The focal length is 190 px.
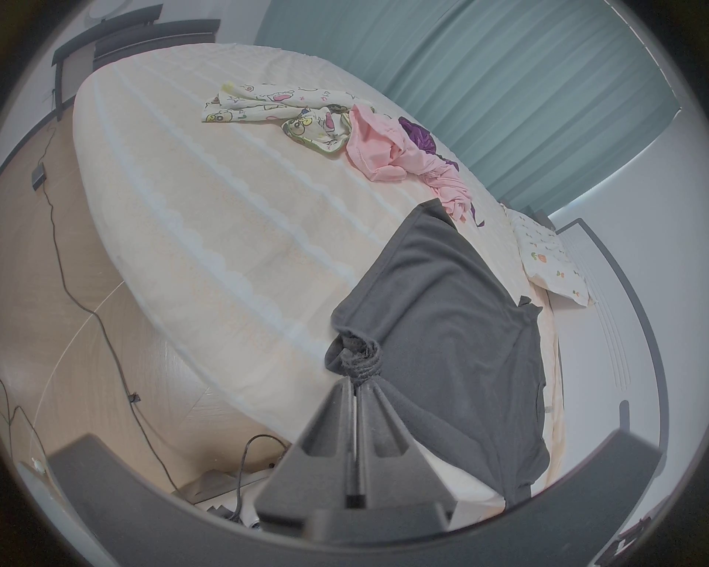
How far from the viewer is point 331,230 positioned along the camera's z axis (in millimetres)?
205

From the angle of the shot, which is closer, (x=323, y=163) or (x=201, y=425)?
(x=323, y=163)

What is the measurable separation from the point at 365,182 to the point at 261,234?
0.189 m

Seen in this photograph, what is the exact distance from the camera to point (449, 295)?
10.21 inches

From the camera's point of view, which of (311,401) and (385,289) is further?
(385,289)

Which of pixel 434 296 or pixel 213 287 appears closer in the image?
pixel 213 287

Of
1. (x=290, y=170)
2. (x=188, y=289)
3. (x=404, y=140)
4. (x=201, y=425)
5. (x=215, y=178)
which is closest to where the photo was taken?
(x=188, y=289)

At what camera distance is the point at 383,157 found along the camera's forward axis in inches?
10.84

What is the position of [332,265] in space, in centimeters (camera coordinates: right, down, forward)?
(-2.1, -1.8, 18.7)

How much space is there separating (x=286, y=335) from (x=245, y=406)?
65mm

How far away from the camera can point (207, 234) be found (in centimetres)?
13.4

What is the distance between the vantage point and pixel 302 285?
162 mm

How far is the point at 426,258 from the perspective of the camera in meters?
0.261

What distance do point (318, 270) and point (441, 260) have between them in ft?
0.657

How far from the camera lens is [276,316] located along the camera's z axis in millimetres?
141

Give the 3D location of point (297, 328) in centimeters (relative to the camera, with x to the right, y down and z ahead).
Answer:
(-4.4, 3.5, 14.5)

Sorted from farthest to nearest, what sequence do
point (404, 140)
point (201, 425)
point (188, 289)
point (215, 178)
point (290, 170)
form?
point (201, 425), point (404, 140), point (290, 170), point (215, 178), point (188, 289)

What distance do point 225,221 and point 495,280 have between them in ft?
1.532

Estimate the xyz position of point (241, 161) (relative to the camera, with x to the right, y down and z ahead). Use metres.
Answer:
(-0.131, -0.143, 0.181)

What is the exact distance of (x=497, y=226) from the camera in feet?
2.184

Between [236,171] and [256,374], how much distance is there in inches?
8.02

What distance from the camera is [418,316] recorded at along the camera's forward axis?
21.1 centimetres

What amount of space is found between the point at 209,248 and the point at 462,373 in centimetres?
30.2
